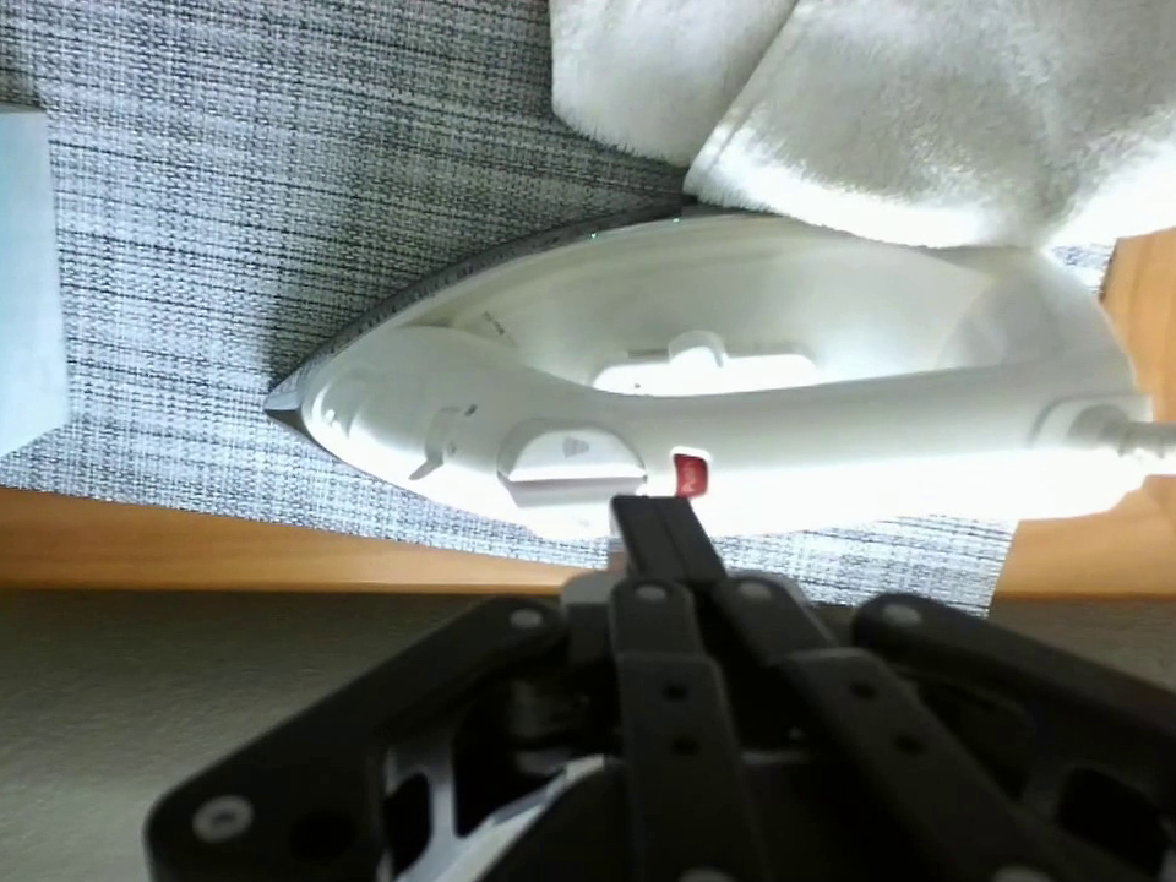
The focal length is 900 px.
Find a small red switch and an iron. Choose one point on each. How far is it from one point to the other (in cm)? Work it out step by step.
Small red switch: at (690, 474), depth ~ 20.5 cm
Iron: at (866, 422), depth ~ 20.9 cm
Offset in the image plane ~ 4.3 cm
Depth offset = 20.9 - 20.5 = 0.4 cm
Straight-line distance = sqrt(offset in the image plane**2 + depth offset**2) = sqrt(4.3**2 + 0.4**2) = 4.3 cm
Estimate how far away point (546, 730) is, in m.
0.123
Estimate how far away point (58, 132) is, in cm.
30.1
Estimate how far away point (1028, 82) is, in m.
0.254
